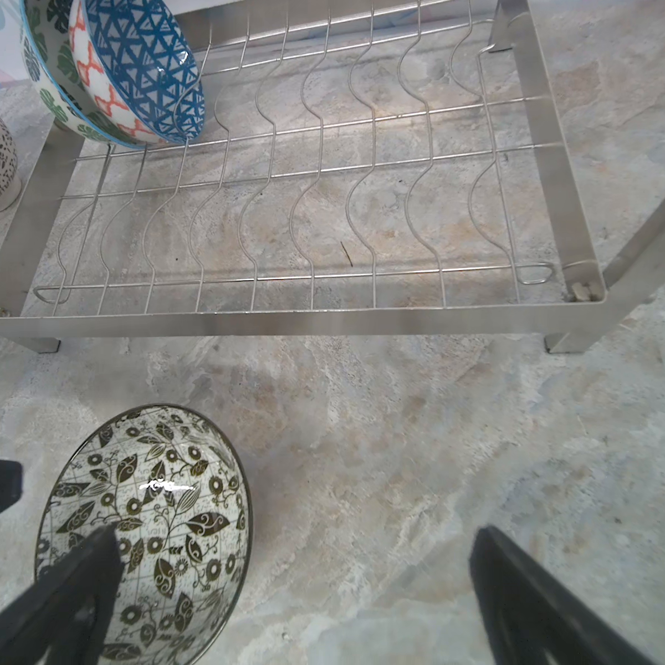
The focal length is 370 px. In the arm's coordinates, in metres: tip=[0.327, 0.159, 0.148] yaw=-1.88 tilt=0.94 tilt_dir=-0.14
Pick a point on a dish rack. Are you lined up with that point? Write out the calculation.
Dish rack: at (367, 201)
Where the gripper would land if lowered straight down: (344, 532)
Error right in the image: about 0.033 m
Error up in the image: about 0.222 m
Image right, in the arm's axes = (cos(yaw), sin(yaw)) = (cos(-1.88), sin(-1.88)) = (-0.304, -0.953)
Image up, in the arm's axes = (-sin(yaw), cos(yaw)) = (0.953, -0.304)
Move = error right * image right + error up * image up = 0.033 * (-0.304, -0.953) + 0.222 * (0.953, -0.304) = (0.202, -0.099) m
New position = tip + move = (0.327, 0.159) + (0.202, -0.099) = (0.529, 0.060) m
Distance to move = sqrt(0.202^2 + (-0.099)^2) = 0.225 m
Lined up (within 0.02 m)? 0.225 >= 0.02, so no
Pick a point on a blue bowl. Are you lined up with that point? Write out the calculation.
Blue bowl: at (134, 31)
Where the gripper would land if lowered straight down: (344, 532)
Error right in the image: about -0.143 m
Error up in the image: about 0.353 m
Image right, in the arm's axes = (cos(yaw), sin(yaw)) = (cos(-1.88), sin(-1.88)) = (-0.304, -0.953)
Image up, in the arm's axes = (-sin(yaw), cos(yaw)) = (0.953, -0.304)
Move = error right * image right + error up * image up = -0.143 * (-0.304, -0.953) + 0.353 * (0.953, -0.304) = (0.380, 0.029) m
New position = tip + move = (0.327, 0.159) + (0.380, 0.029) = (0.707, 0.188) m
Distance to move = sqrt(0.380^2 + 0.029^2) = 0.381 m
Lined up (within 0.02 m)? 0.381 >= 0.02, so no
